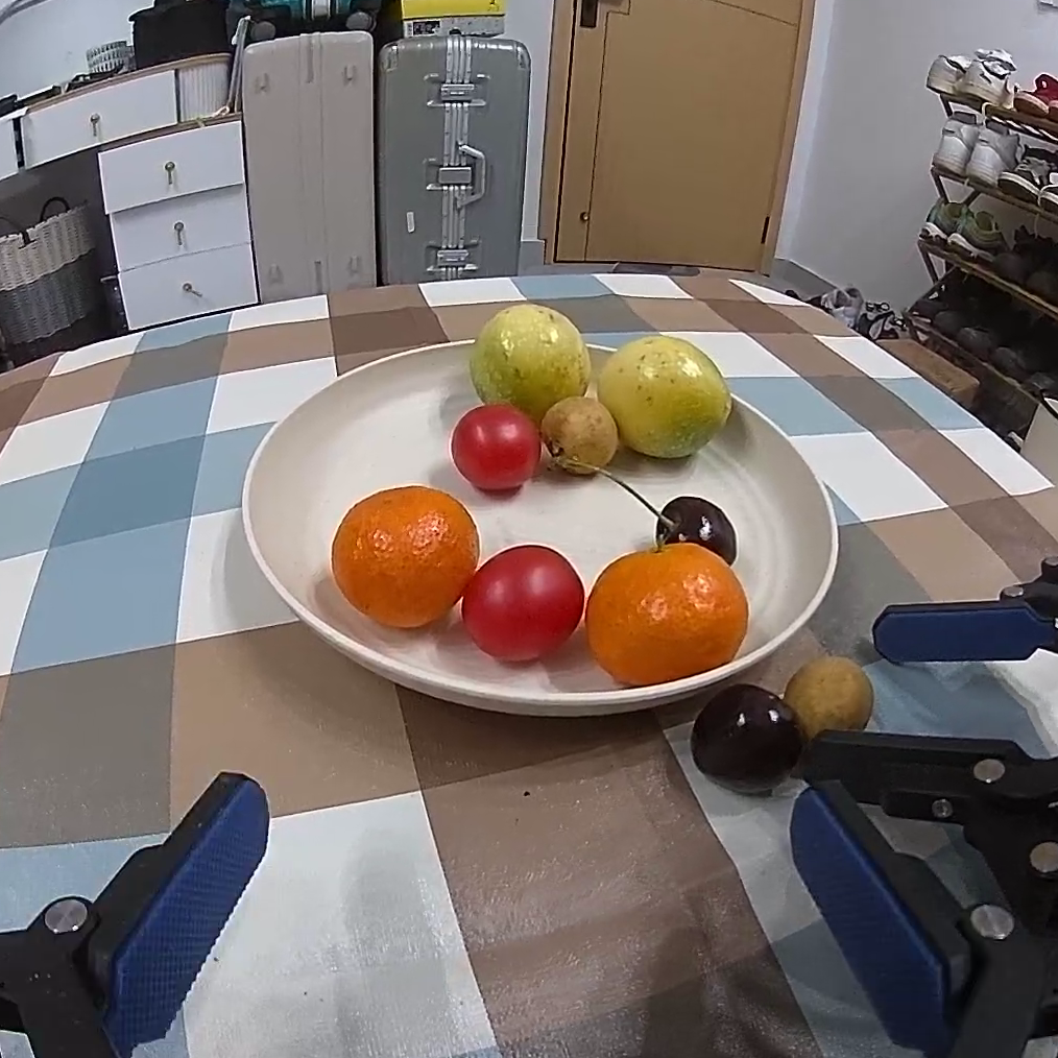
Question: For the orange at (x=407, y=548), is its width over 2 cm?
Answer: Yes.

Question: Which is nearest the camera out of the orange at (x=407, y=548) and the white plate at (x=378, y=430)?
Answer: orange

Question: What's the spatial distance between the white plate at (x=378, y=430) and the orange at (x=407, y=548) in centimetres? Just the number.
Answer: 12.7

